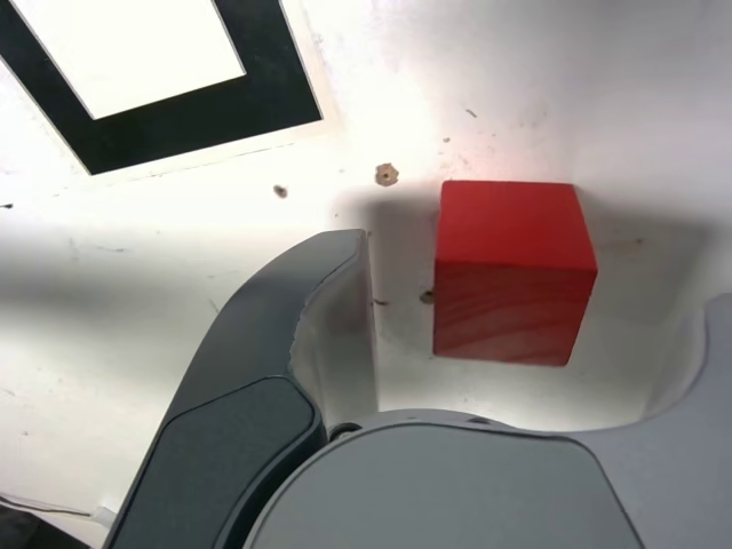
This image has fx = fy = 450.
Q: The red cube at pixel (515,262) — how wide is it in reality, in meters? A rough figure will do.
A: 0.04m
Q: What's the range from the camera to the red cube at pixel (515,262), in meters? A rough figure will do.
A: 0.11m
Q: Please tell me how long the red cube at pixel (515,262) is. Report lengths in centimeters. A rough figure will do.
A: 5cm
